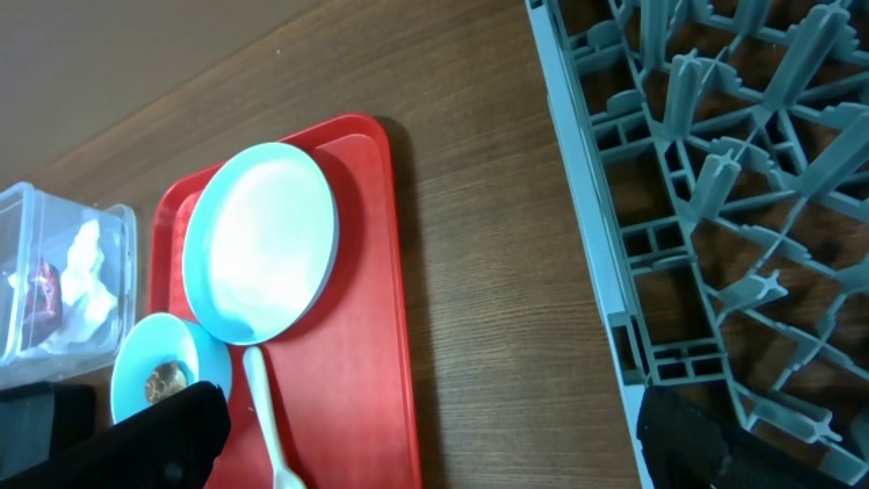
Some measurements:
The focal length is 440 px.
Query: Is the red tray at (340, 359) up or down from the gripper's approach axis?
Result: down
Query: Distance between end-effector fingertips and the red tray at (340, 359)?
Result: 0.276 meters
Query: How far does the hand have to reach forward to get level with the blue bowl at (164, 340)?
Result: 0.267 meters
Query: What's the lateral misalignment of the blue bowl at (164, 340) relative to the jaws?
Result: left: 0.255 meters
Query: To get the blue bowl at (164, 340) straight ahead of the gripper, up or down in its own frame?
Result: down
